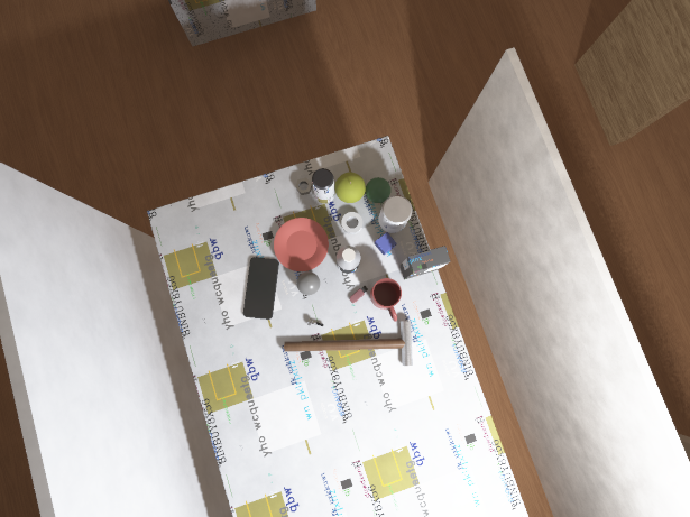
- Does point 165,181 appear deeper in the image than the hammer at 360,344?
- yes
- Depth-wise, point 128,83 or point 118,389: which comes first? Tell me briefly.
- It's point 118,389.
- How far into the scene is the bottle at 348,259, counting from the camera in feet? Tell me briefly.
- That's 3.6 feet.
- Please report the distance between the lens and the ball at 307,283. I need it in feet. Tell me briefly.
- Estimated at 3.8 feet.
